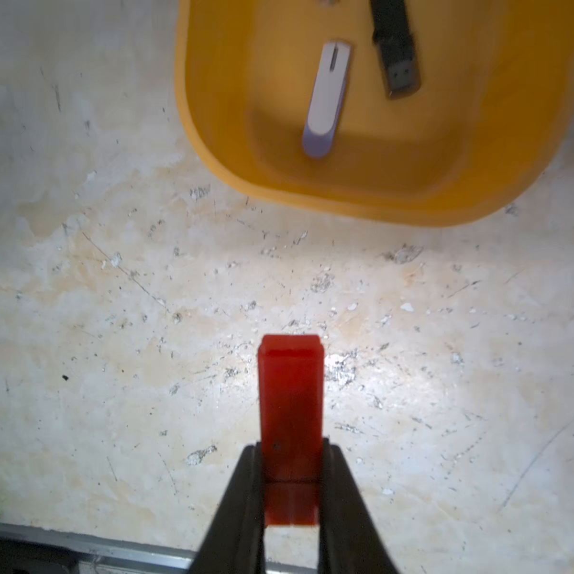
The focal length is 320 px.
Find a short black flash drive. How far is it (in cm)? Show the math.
Pixel: (395, 54)
Edges: (378, 50), (413, 41)
Apparent span = sqrt((413 - 378)**2 + (50 - 41)**2) = 36 px
Real span ~ 1.9 cm
Distance from the camera = focal length * real span / apparent span = 320 * 1.9 / 36 = 16.9 cm
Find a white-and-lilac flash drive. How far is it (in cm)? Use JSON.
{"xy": [326, 95], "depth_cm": 18.3}
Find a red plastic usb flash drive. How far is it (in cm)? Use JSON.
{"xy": [290, 392], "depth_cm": 7.3}
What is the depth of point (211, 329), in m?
0.22
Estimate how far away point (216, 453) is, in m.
0.23
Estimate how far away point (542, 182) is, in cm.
18.3
